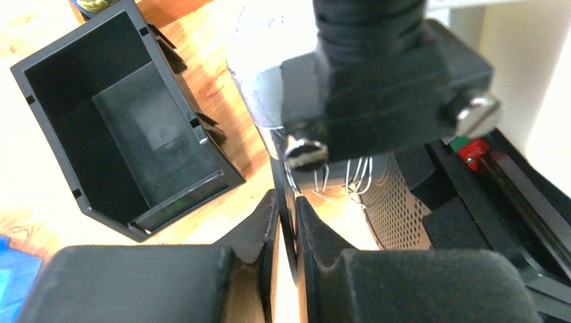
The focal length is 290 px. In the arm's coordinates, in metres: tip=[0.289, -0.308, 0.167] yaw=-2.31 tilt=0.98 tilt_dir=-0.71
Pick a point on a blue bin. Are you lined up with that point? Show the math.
Blue bin: at (20, 264)
Going straight down, the gripper lands at: (299, 198)
Offset right in the image ≈ -0.278 m
Offset up in the image ≈ -0.071 m
Image right, in the arm's axes = (cos(yaw), sin(yaw)) = (cos(-2.31), sin(-2.31)) = (-0.674, -0.739)
Image up, in the arm's axes = (-sin(yaw), cos(yaw)) = (0.739, -0.674)
Move = offset right × image right + offset up × image up = -0.278 × (-0.674, -0.739) + (-0.071) × (0.739, -0.674) = (0.135, 0.253) m
Goal = tip + move = (0.289, -0.308) + (0.135, 0.253) = (0.424, -0.055) m
Distance to move = √(0.135² + 0.253²) = 0.287 m
Lined up (within 0.02 m)? 0.287 ≥ 0.02, so no
